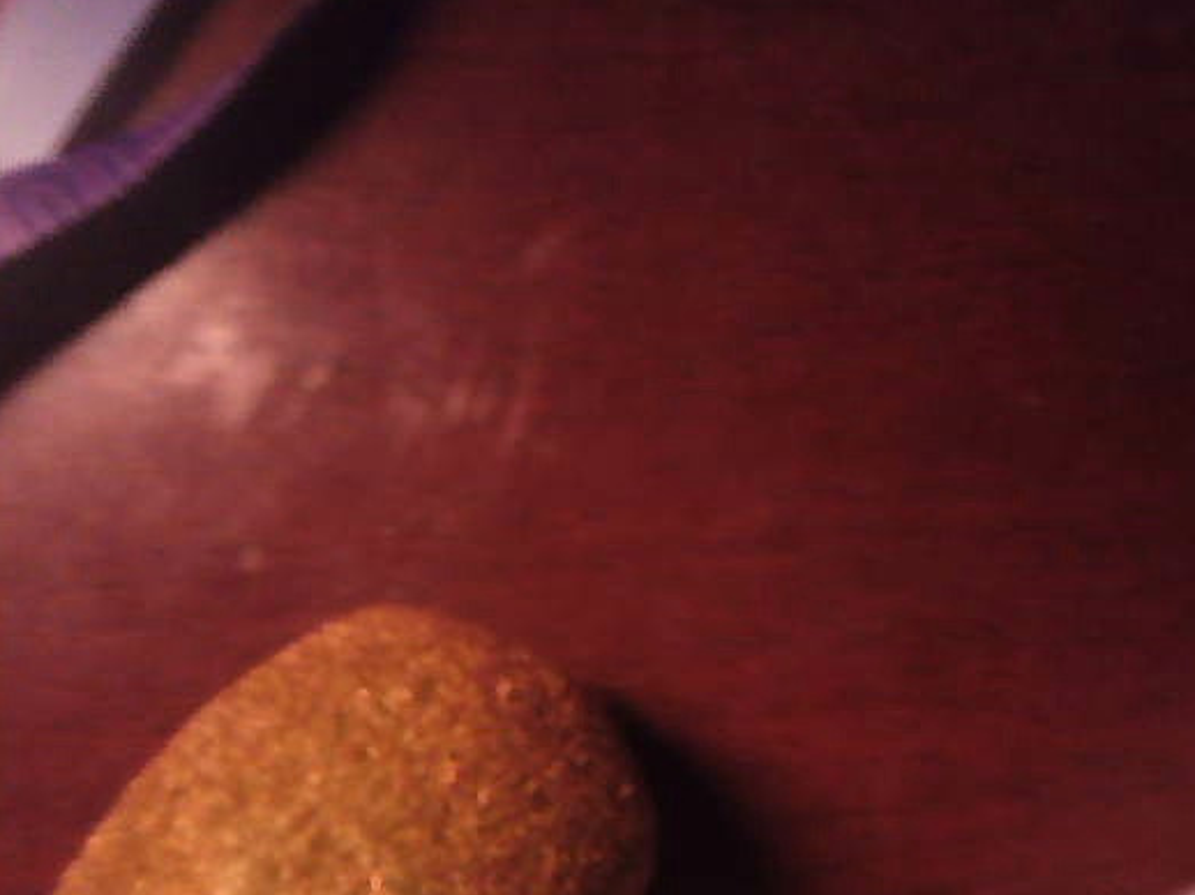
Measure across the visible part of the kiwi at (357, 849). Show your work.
True span ≈ 6.5 cm
Edges: (86, 838), (651, 862)
Apparent span = √((651 − 86)² + (862 − 838)²) = 566 px
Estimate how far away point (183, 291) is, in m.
0.158
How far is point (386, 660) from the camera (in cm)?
11.9
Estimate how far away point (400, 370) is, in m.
0.162
